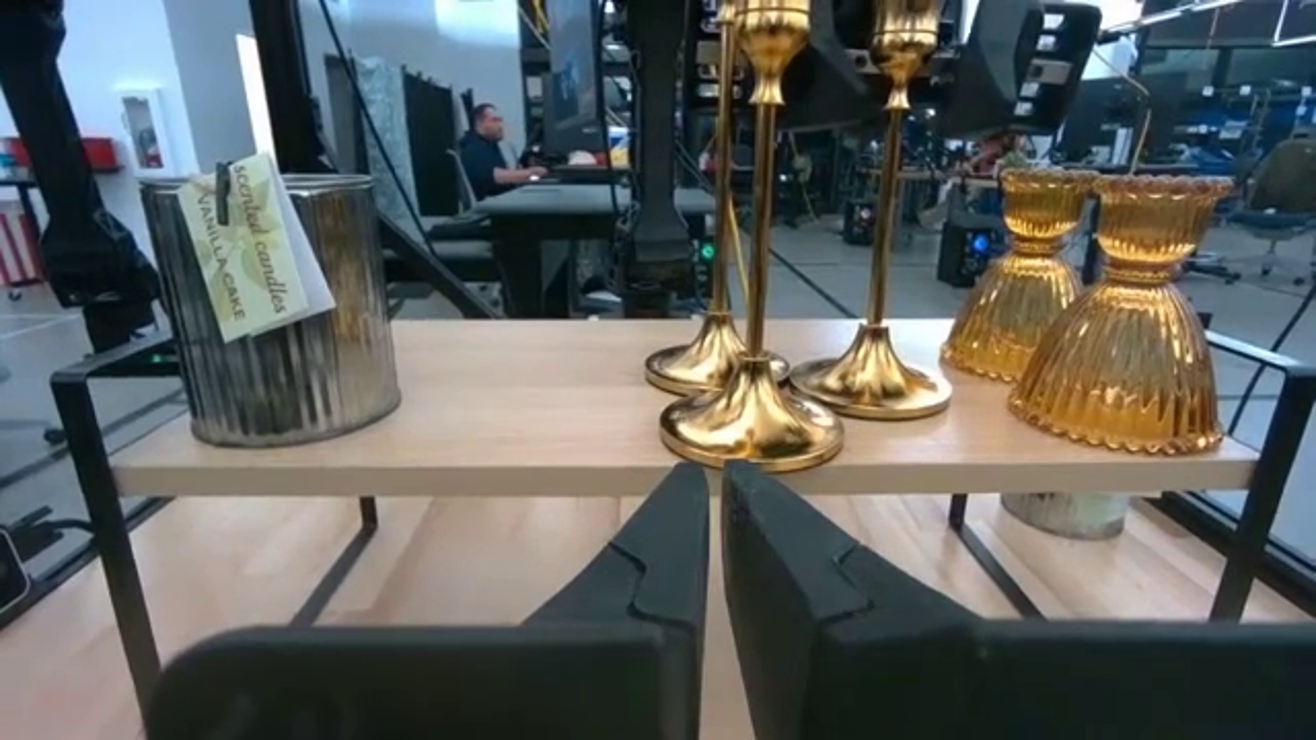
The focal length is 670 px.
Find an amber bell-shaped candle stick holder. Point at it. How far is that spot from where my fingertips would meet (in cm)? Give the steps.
Where the fingertips would meet: at (717, 487), depth ≈ 10.9 cm
Amber bell-shaped candle stick holder: at (1117, 383), depth ≈ 23.7 cm
Ahead = object depth - fingertip depth = 23.7 - 10.9 = 12.8 cm
Right of the fingertips ≈ 15.5 cm
Down from the fingertips ≈ -1.5 cm
Distance = √(ahead² + right² + down²) = √(12.8² + 15.5² + (-1.5)²) = 20.2 cm
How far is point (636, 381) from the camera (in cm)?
30.3
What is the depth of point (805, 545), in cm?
7.4
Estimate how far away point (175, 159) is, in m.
4.330
